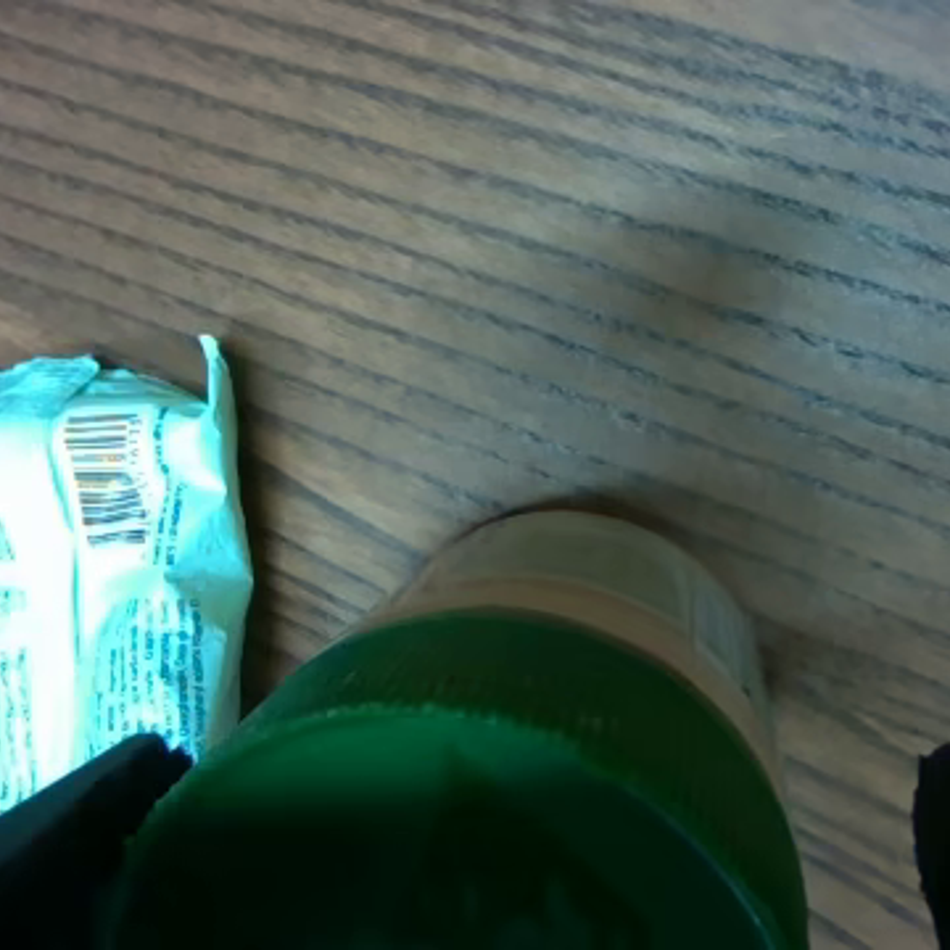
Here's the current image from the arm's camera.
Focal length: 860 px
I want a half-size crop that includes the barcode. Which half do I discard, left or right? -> right
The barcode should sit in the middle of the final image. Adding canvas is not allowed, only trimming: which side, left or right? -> right
